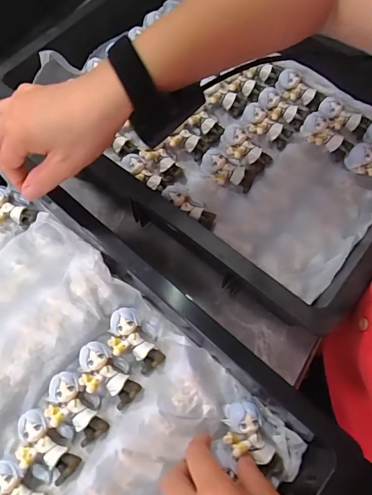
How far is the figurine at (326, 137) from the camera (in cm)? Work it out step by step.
Opposite edges: (304, 122), (350, 149)
Real size ≈ 6.4 cm
Size in pixels = √((350 − 304)² + (149 − 122)²) = 53 px
Focal length ≈ 380 px
Distance from the camera = focal length × real size ÷ size in pixels = 380 × 6.4 ÷ 53 = 45.9 cm
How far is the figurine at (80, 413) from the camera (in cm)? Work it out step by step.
Opposite edges: (52, 378), (94, 441)
Real size ≈ 6.5 cm
Size in pixels = √((94 − 52)² + (441 − 378)²) = 76 px
Distance from the camera = focal length × real size ÷ size in pixels = 380 × 6.5 ÷ 76 = 32.5 cm
